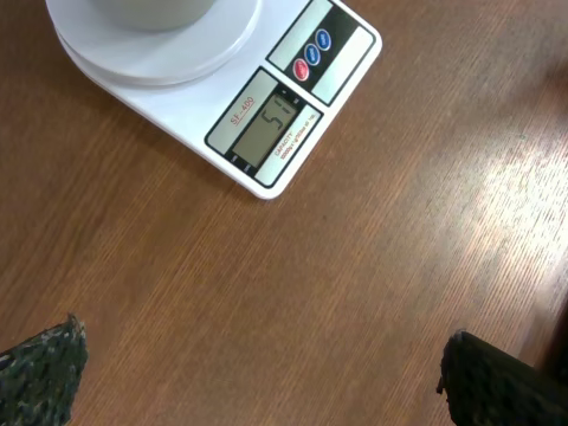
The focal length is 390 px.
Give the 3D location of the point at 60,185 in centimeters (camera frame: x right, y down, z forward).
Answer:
(-15.6, -1.9, 26.2)

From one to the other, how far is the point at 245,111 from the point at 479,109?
0.183 metres

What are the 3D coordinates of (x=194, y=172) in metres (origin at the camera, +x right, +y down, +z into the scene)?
(-0.064, -0.029, 0.272)

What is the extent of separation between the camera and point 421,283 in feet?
0.904

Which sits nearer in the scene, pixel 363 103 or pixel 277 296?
pixel 277 296

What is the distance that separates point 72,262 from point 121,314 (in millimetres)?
49

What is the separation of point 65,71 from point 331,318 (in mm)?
263

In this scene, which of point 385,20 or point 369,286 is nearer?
point 369,286

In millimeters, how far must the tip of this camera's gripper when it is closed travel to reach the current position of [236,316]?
170

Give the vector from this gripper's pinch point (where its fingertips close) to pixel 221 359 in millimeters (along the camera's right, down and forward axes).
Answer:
(-37, 63, 159)

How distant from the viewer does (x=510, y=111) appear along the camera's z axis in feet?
0.999

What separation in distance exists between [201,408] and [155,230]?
0.122 metres

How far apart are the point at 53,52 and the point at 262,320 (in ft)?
0.813

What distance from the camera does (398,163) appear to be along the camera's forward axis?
0.945ft

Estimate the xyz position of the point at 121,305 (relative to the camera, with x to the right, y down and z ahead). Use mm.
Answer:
(-109, 62, 253)

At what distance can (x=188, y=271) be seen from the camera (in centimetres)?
26.1

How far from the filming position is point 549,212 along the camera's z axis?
0.295 metres

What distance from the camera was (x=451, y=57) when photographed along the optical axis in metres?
0.307

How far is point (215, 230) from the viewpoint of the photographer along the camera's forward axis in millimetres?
267

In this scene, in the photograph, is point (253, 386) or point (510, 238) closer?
point (253, 386)

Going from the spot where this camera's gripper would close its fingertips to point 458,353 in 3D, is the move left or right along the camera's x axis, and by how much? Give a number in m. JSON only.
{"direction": "right", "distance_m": 0.047}

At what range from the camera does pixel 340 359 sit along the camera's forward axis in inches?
10.30

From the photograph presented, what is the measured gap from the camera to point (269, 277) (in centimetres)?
26.6

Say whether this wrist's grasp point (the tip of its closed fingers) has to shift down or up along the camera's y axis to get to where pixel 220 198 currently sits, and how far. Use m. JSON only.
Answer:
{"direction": "up", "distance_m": 0.044}

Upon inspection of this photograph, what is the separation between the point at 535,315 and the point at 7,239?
374mm
